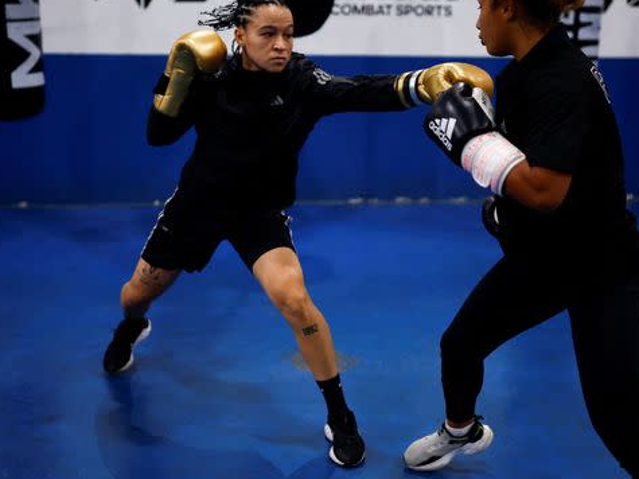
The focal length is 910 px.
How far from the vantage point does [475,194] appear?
594cm

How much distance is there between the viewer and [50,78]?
542 centimetres

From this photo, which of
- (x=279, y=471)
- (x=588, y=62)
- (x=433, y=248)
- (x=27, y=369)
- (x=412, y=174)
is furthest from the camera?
(x=412, y=174)

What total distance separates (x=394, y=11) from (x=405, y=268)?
6.02ft

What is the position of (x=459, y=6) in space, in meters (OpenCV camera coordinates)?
(0.86, -1.44, 5.59)

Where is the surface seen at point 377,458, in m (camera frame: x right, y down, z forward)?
(0.17, 0.65, 2.69)

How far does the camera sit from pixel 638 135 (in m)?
5.94

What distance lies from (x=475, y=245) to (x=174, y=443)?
261 centimetres

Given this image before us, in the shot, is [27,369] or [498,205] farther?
[27,369]

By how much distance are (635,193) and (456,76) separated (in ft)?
13.1

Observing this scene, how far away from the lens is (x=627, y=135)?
592 cm

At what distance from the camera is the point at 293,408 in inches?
119

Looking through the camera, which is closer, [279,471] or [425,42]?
[279,471]

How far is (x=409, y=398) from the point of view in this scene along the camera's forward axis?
3099 millimetres

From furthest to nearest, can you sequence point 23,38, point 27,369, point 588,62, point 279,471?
1. point 23,38
2. point 27,369
3. point 279,471
4. point 588,62

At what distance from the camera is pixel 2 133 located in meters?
5.46

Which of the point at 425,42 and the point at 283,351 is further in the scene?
the point at 425,42

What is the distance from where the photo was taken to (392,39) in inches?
219

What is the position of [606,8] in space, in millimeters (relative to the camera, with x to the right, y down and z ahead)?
(1788, -1440, 5673)

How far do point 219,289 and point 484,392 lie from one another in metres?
1.48

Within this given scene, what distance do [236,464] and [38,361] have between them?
42.7 inches

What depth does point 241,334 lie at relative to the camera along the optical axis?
364cm

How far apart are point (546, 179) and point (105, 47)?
417 cm
